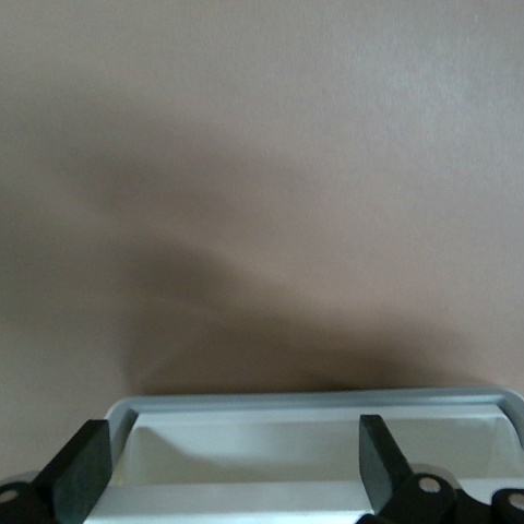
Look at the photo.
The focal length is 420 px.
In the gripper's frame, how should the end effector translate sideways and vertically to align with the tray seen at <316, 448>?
5 centimeters to the right / 7 centimeters down

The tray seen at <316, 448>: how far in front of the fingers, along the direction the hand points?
11 centimeters

